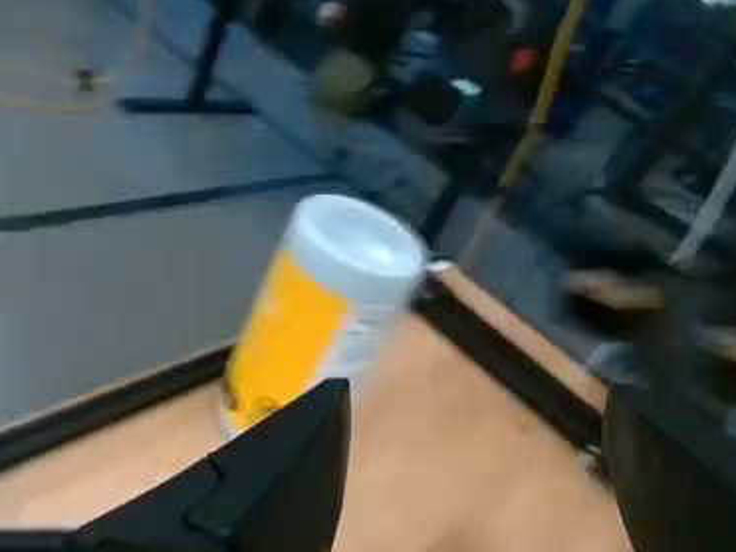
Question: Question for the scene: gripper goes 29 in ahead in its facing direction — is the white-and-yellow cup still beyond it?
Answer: No

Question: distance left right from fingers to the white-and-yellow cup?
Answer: Left 3.6 in

